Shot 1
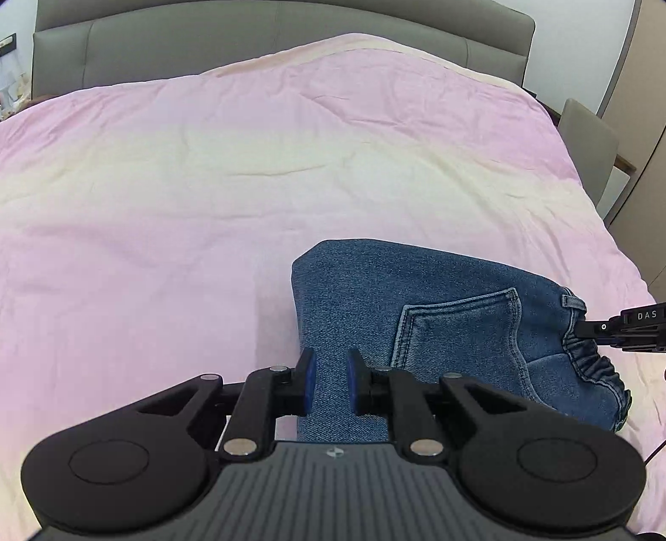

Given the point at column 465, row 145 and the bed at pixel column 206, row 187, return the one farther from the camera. The point at column 465, row 145
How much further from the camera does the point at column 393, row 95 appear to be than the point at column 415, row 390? 0.468 m
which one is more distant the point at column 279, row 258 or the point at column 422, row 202 The point at column 422, row 202
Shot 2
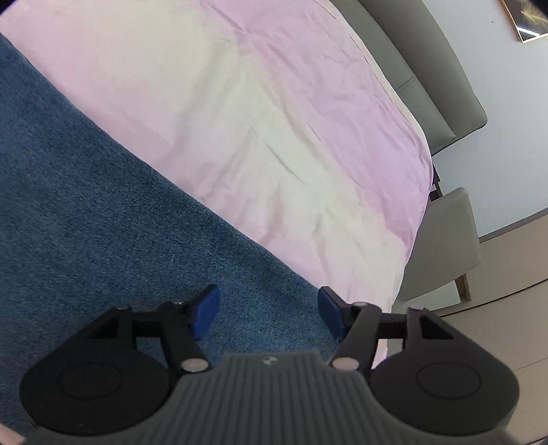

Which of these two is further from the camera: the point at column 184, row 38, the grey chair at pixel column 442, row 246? The grey chair at pixel column 442, row 246
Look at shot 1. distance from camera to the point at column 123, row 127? 0.412 m
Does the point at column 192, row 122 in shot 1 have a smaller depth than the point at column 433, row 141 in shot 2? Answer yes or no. Yes
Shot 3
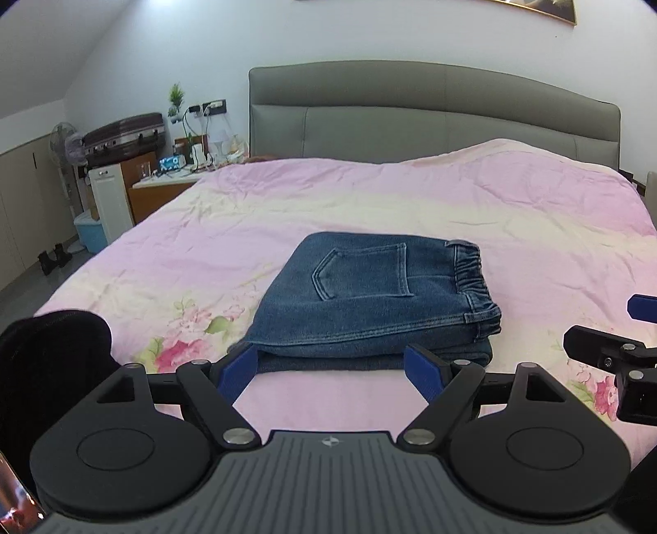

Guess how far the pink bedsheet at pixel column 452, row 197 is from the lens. 0.764 m
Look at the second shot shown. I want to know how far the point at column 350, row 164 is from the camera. 0.416 m
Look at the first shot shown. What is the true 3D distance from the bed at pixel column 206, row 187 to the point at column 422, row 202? 0.261 m
